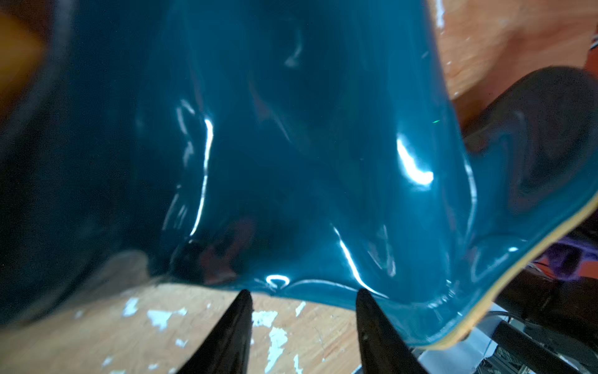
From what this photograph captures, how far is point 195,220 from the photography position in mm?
97

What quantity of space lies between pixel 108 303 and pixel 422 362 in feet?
1.628

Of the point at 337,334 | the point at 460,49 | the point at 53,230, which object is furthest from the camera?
the point at 337,334

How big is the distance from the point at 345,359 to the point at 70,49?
0.276m

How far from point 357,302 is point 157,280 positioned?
0.303 feet

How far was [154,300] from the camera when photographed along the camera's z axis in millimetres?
100

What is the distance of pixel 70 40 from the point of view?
0.211ft

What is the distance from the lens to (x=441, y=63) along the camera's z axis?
0.149 meters

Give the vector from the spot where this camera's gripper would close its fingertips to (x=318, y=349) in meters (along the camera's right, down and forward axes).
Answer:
(0.014, 0.085, 0.085)

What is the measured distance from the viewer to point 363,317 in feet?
0.281

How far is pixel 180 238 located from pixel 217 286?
0.109ft

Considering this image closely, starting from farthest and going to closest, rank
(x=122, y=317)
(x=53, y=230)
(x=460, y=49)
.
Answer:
(x=460, y=49), (x=122, y=317), (x=53, y=230)

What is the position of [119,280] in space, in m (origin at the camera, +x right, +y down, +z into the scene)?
(-0.079, 0.040, 0.090)

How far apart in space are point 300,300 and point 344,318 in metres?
0.067

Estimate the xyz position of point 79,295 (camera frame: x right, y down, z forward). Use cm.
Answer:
(-9.0, 4.3, 8.5)

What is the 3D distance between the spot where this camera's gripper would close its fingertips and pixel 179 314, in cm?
6.6

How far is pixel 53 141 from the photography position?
0.221ft

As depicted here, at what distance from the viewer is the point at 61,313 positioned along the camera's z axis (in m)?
0.084

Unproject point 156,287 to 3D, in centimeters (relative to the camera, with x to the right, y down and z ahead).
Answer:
(-6.9, 4.7, 9.8)

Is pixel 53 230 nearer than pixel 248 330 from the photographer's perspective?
Yes

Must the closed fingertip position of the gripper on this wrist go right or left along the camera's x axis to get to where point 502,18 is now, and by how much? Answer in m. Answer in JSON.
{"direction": "right", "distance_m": 0.165}

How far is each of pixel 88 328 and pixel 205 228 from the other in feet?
0.196

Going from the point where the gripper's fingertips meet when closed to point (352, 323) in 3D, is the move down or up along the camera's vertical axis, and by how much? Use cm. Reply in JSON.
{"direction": "down", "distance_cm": 7.4}

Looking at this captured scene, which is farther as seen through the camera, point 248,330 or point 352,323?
point 352,323

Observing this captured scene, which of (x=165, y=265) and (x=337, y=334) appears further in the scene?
(x=337, y=334)

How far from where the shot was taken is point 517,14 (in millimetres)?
181

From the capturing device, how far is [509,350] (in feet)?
1.895
